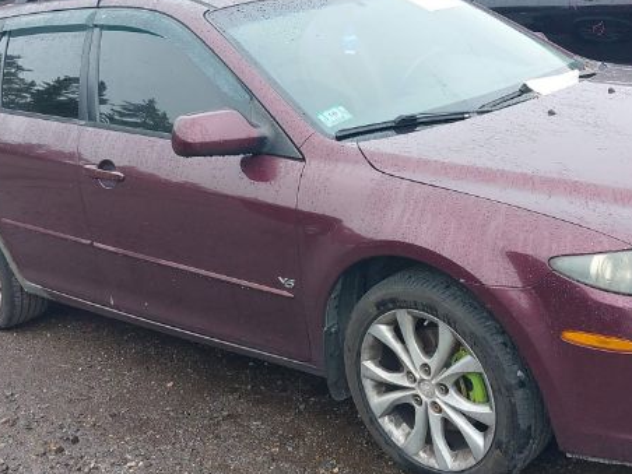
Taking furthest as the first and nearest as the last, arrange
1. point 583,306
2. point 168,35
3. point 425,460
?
point 168,35
point 425,460
point 583,306

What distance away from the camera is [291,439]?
3.93 meters

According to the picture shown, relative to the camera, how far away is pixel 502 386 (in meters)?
3.08

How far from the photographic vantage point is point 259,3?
4.24m

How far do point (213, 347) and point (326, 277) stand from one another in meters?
1.06

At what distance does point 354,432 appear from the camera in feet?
12.9

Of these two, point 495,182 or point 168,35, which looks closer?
point 495,182

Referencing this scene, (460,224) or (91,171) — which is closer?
(460,224)

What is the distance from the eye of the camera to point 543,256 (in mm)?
2924

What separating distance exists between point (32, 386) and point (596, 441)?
278cm

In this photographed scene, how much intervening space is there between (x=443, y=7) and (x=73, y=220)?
1.88 meters

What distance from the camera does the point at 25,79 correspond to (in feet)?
16.1

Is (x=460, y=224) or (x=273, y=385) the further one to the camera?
(x=273, y=385)

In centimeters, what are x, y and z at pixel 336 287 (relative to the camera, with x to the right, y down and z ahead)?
(7, 17, 354)

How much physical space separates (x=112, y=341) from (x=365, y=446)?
1868mm

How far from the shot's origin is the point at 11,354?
5212mm

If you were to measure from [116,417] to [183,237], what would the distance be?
868 millimetres

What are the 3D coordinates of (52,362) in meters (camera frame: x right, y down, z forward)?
(-1.25, 0.60, 5.03)

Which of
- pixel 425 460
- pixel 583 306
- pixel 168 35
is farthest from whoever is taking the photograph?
pixel 168 35

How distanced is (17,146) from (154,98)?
94cm

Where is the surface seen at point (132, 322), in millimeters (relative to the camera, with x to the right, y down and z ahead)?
(-795, 372, 4546)

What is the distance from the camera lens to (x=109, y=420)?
432cm

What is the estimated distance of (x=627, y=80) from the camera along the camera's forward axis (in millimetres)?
4185
